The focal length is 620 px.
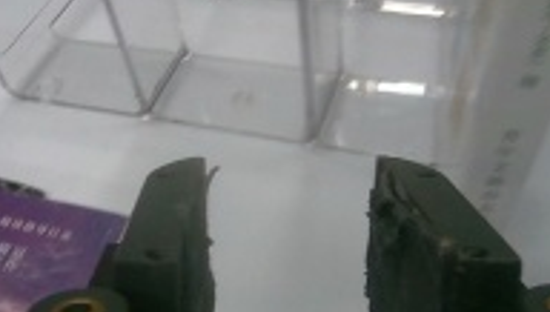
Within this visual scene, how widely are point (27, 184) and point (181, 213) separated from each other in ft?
0.663

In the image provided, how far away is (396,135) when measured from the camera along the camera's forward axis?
0.258m

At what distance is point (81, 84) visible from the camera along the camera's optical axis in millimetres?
298

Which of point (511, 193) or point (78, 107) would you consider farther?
point (78, 107)

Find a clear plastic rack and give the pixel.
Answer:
[201, 10]

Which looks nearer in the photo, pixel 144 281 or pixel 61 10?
pixel 144 281

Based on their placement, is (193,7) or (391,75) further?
(193,7)

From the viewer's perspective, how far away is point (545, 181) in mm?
237

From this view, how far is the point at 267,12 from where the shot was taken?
0.324 metres

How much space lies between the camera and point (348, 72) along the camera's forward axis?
28.4cm

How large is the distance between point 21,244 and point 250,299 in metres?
0.090

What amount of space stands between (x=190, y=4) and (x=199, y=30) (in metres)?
0.025

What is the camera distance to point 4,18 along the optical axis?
0.297 m

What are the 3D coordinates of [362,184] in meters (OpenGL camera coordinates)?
(0.033, -0.011, -0.245)

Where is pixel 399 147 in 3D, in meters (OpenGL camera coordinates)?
(0.050, 0.003, -0.255)

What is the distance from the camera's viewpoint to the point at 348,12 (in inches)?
12.42

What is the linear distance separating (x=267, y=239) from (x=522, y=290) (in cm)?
16.3

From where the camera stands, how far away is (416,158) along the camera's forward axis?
250mm
